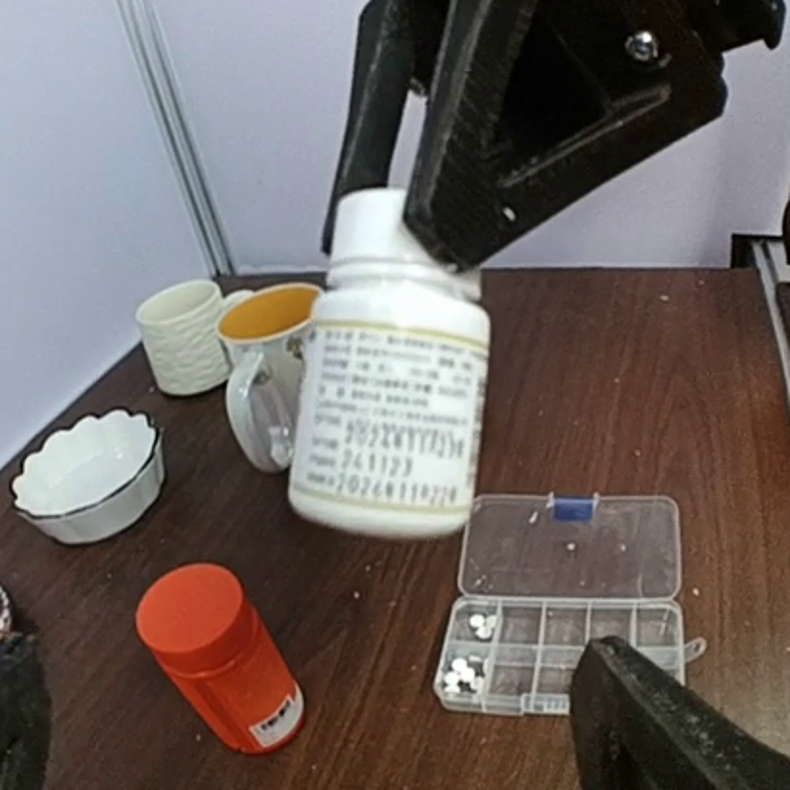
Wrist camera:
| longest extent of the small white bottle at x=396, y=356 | 50 millimetres |
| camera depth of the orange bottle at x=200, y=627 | 258 millimetres |
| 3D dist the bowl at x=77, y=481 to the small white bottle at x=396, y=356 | 508 millimetres |
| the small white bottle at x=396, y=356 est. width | 31 millimetres |
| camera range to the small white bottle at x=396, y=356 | 102 millimetres |
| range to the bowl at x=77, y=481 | 546 millimetres |
